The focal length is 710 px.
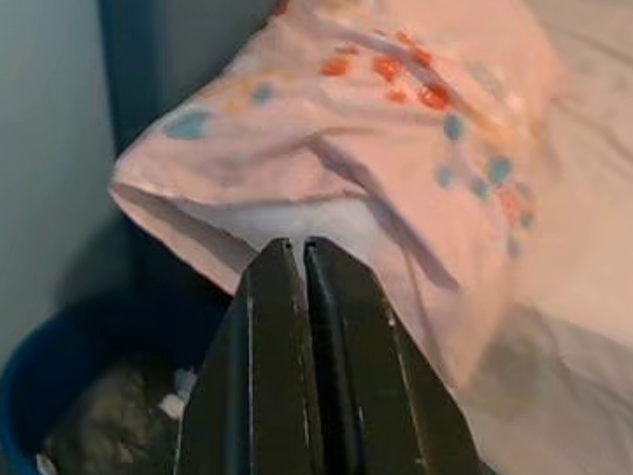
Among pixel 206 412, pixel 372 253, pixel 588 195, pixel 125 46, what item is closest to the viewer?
pixel 206 412

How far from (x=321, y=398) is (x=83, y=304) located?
0.828 meters

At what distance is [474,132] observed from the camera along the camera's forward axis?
2.239 ft

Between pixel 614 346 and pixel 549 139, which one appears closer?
pixel 614 346

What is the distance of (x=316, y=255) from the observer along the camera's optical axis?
0.322ft

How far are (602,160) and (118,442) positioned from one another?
2.190 ft

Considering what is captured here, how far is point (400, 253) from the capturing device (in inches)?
24.31

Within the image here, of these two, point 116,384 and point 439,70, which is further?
point 116,384

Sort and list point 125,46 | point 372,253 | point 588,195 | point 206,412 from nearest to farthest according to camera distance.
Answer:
point 206,412, point 372,253, point 125,46, point 588,195

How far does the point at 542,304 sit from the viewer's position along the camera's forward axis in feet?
2.274

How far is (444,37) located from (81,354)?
564 millimetres

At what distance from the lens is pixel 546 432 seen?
0.729m

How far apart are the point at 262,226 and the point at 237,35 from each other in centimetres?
28.2

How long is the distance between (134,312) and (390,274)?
1.315ft

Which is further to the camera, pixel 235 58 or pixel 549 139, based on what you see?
pixel 549 139

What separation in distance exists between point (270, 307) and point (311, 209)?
541 mm

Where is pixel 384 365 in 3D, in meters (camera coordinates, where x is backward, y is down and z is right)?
(-0.080, 0.014, 0.007)

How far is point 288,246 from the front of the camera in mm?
99

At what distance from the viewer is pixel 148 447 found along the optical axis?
0.833 meters

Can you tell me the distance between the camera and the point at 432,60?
2.363 ft

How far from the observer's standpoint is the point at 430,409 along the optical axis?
7.8cm

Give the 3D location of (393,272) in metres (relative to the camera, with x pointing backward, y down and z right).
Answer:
(-0.621, 0.028, 0.064)

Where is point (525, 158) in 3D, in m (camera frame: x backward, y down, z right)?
(-0.717, -0.078, 0.202)
